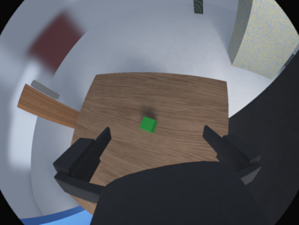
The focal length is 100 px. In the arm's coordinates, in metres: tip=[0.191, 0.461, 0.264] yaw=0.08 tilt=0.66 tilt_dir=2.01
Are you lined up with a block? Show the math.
Block: at (148, 124)
Where the gripper would land, going straight down: (171, 142)
Offset right in the image ≈ -0.067 m
Offset up in the image ≈ 0.058 m
Image right, in the arm's axes = (cos(yaw), sin(yaw)) = (cos(0.08), sin(0.08)) = (0.997, 0.080)
Image up, in the arm's axes = (-sin(yaw), cos(yaw)) = (-0.080, 0.997)
Move = offset right × image right + offset up × image up = -0.067 × (0.997, 0.080) + 0.058 × (-0.080, 0.997) = (-0.071, 0.052) m
Target = tip + move = (0.191, 0.461) + (-0.071, 0.052) = (0.120, 0.513) m
Length of the move = √((-0.071)² + 0.052²) = 0.088 m
Lined up (within 0.02 m)? 0.088 ≥ 0.02, so no
